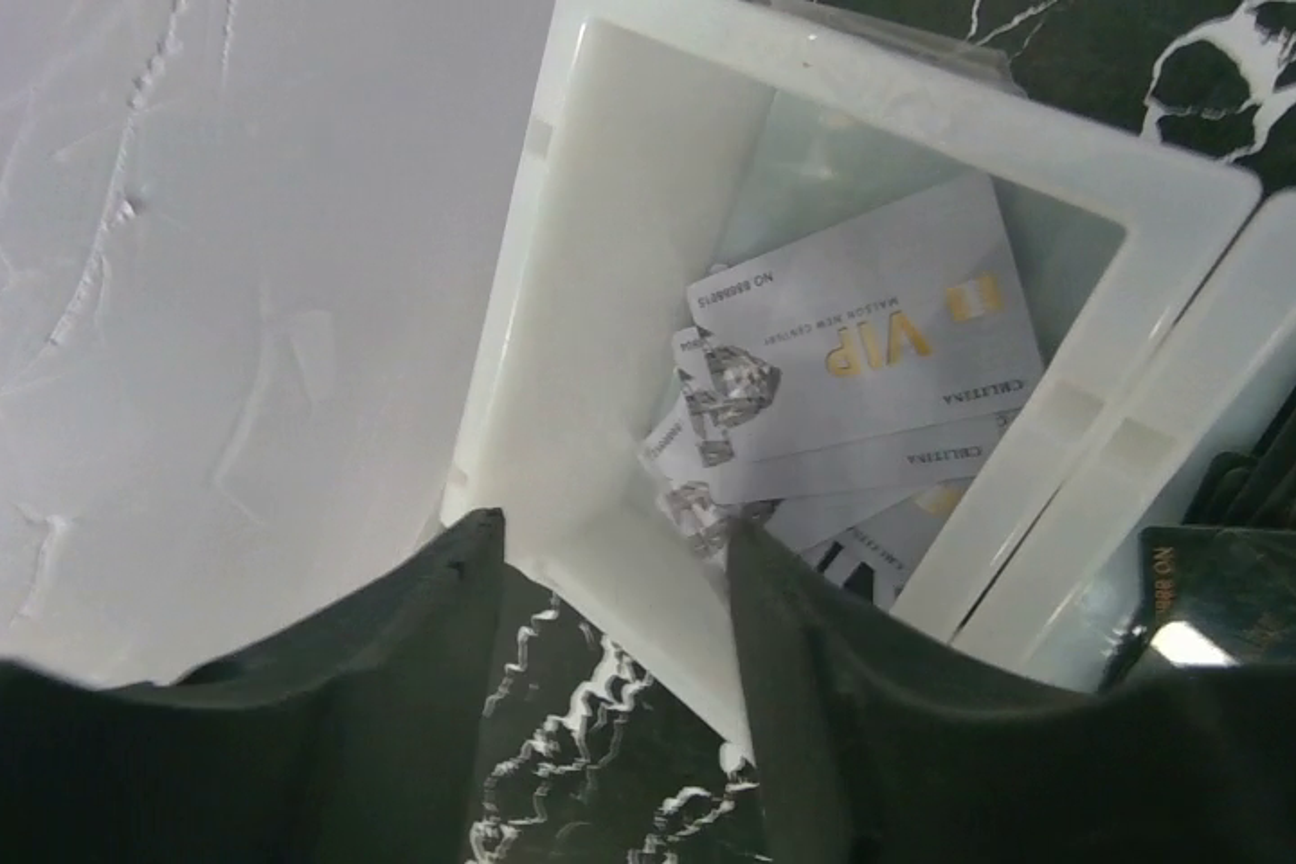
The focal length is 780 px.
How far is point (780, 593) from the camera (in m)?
0.103
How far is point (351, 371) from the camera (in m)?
0.273
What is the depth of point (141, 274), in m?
0.196
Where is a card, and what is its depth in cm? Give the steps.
Position in the image: (868, 323)
Endpoints: (719, 365), (1019, 284)
Apparent size = √((1019 - 719)² + (365 - 284)²) = 311 px
True size ≈ 8.0 cm
Depth = focal length × true size / apparent size = 780 × 8.0 / 311 = 20.1 cm
